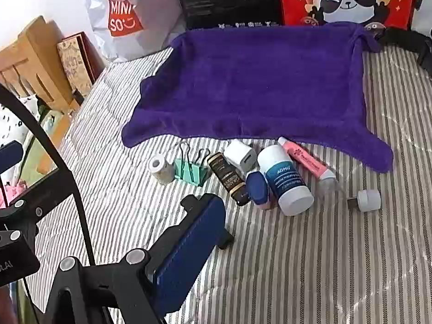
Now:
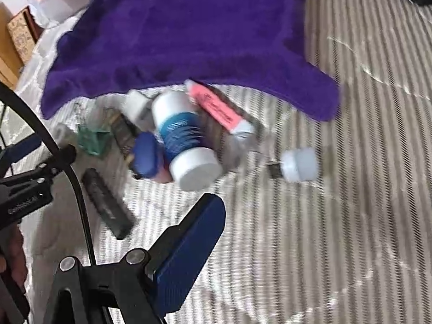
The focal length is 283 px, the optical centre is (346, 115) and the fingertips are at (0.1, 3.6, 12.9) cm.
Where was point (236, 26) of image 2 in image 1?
[309, 97]
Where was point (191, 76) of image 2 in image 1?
[283, 134]
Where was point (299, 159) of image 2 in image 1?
[369, 196]
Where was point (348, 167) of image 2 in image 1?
[398, 203]
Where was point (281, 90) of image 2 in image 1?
[351, 150]
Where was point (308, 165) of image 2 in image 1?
[375, 200]
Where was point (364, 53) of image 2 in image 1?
[407, 126]
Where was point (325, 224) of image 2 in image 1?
[383, 239]
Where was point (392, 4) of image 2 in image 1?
[425, 88]
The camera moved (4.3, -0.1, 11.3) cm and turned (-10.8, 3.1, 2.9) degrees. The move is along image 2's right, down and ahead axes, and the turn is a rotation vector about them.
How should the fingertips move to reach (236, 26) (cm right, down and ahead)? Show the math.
Same point in image 1: (309, 97)
Lens distortion: too large to triangulate
Depth by eye: about 26.8 cm
Right of the camera: about -11.4 cm
Down from the camera: about -9.3 cm
From the fingertips = (right, down, depth) - fingertips = (-11.4, -9.3, 26.8) - (0.1, 3.6, 12.9) = (-11.5, -12.9, 13.9) cm
Is that point where the fingertips would close? no
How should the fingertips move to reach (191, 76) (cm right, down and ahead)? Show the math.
Same point in image 1: (283, 134)
Lens distortion: too large to triangulate
Depth by eye: about 22.3 cm
Right of the camera: about -13.8 cm
Down from the camera: about -3.5 cm
From the fingertips = (right, down, depth) - fingertips = (-13.8, -3.5, 22.3) - (0.1, 3.6, 12.9) = (-13.9, -7.1, 9.4) cm
Is that point where the fingertips would close? no
